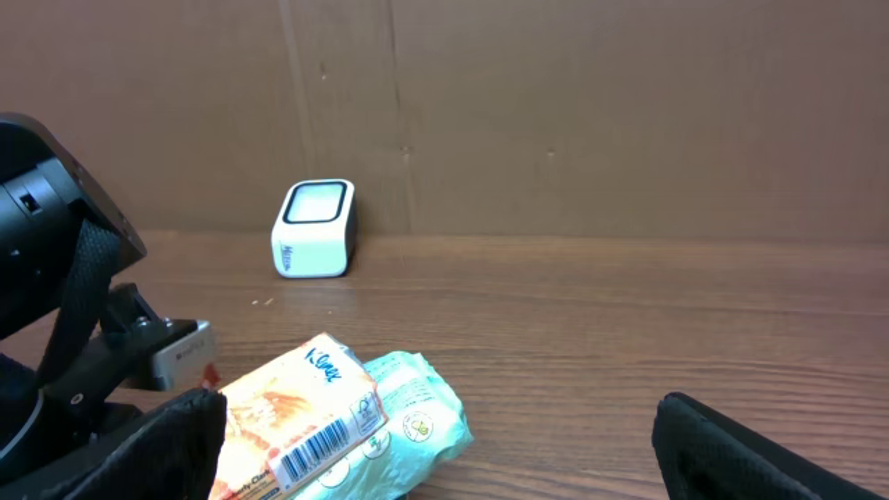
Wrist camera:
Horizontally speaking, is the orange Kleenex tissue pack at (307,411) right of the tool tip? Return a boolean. false
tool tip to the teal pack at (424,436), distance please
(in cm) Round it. 10
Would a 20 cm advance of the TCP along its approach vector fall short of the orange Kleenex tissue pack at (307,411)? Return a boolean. false
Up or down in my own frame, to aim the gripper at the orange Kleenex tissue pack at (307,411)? down
